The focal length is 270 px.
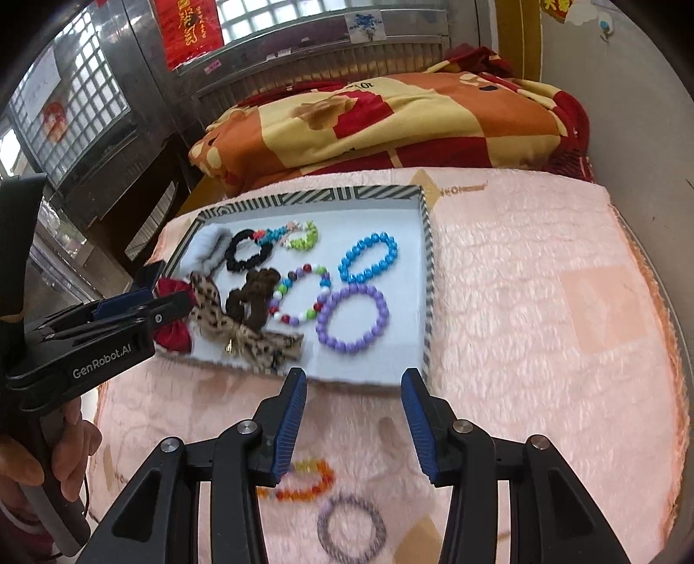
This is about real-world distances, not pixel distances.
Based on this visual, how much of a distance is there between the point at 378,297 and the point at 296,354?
3.48 inches

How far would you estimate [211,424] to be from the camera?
0.701 feet

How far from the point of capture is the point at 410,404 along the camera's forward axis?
0.102 meters

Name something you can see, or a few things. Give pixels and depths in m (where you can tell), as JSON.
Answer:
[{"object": "orange bracelet", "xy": [310, 480]}, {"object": "striped hair tie", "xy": [351, 527]}, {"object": "striped-rim tray", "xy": [427, 278]}, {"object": "purple bead bracelet", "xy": [352, 319]}, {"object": "leopard bow", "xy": [241, 330], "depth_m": 0.236}]

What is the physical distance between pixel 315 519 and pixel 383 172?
1.265 ft

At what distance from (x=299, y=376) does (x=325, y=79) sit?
2.108 ft

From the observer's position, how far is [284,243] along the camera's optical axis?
30.8 cm

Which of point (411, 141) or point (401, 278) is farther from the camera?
point (411, 141)

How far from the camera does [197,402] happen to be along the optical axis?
0.228 metres

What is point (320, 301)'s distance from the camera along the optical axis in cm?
25.2

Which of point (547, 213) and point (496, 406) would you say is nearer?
point (496, 406)

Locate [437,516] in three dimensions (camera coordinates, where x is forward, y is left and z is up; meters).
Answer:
(0.147, -0.065, -0.155)

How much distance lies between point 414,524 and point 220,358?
0.765ft

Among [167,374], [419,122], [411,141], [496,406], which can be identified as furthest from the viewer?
[411,141]

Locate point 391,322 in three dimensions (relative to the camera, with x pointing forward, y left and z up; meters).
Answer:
(0.234, -0.036, -0.013)

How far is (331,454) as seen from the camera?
0.187 metres

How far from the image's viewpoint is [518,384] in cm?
18.6

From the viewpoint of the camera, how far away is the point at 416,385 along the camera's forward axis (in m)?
0.103
